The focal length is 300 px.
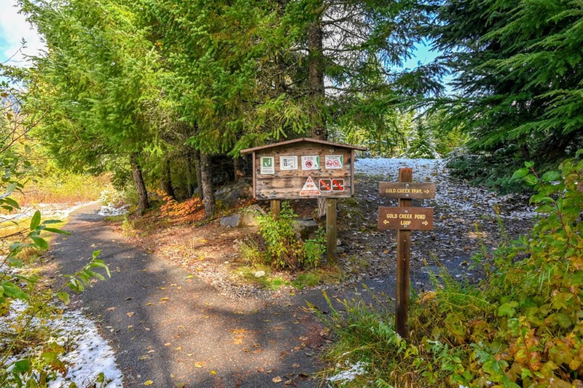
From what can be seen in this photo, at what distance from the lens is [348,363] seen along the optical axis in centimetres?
338

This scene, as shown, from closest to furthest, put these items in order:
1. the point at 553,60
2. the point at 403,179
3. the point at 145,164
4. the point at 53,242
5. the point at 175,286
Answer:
the point at 403,179 < the point at 553,60 < the point at 175,286 < the point at 53,242 < the point at 145,164

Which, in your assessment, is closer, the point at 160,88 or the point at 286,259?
the point at 286,259

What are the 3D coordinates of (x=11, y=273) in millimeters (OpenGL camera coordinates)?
(-6231, -1771, -6746)

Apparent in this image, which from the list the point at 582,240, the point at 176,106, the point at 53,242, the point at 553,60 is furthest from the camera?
the point at 53,242

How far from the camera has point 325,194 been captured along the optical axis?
20.8ft

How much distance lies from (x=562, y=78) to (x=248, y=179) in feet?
31.3

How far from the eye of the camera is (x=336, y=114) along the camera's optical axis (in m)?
8.12

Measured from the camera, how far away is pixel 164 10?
7121 mm

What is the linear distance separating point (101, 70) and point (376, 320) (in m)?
8.97

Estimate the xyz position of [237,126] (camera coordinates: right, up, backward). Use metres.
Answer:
(-1.37, 1.71, -7.75)

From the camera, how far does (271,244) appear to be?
6.27 m

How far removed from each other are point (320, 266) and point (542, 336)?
4.02m

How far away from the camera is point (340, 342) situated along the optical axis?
3.75m

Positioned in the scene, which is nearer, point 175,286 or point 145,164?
point 175,286

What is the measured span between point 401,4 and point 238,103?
13.7 ft

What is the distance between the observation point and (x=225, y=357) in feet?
12.5

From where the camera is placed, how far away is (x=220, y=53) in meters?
7.54

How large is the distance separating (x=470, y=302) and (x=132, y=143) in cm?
952

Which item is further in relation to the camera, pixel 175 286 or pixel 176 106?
pixel 176 106

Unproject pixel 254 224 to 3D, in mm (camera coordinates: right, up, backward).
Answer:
(-1092, -915, -9031)

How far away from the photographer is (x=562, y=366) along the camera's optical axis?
2.55 metres

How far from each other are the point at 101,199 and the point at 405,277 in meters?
24.5
